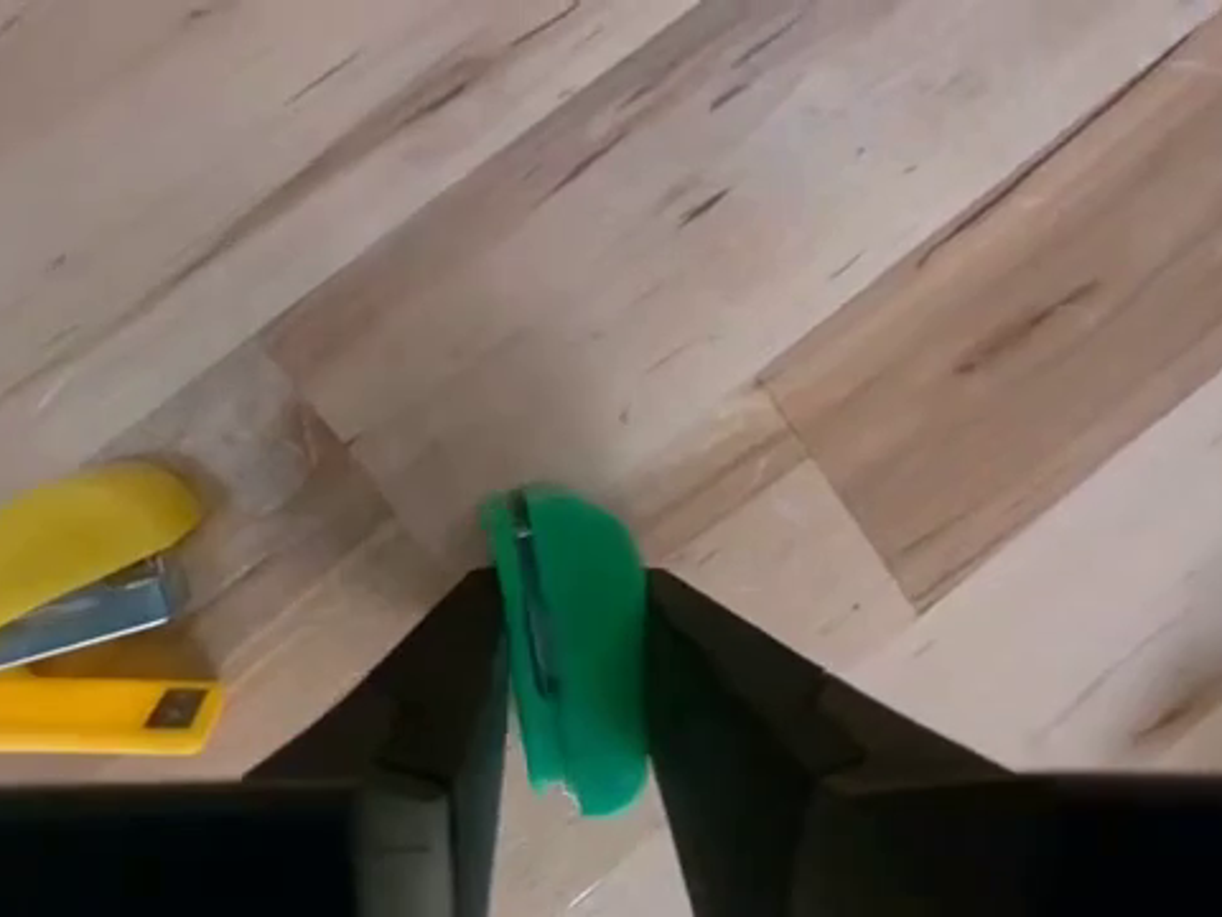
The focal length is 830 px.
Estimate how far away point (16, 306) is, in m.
0.097
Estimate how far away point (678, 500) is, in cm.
11.1
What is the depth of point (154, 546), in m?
0.090
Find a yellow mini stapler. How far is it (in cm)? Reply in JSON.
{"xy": [16, 625], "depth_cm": 8.8}
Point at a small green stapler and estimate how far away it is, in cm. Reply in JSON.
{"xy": [563, 640], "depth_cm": 9.4}
